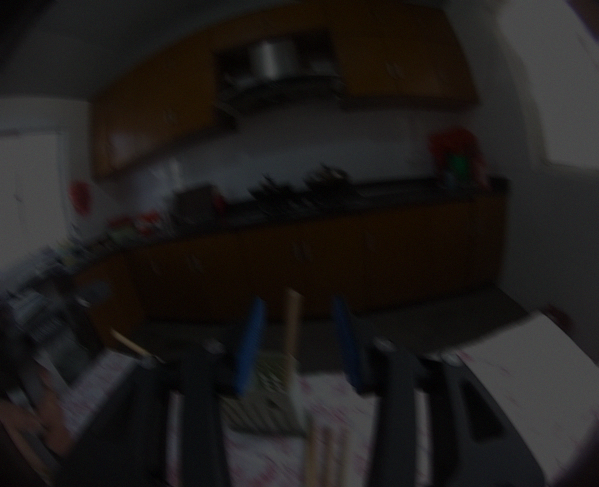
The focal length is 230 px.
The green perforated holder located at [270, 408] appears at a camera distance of 0.24 m.
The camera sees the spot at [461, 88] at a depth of 1.14 m.
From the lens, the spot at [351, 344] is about 0.09 m away.
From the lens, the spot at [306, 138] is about 1.75 m away.
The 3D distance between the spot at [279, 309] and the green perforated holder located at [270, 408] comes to 1.34 m.
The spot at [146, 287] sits 1.64 m from the camera.
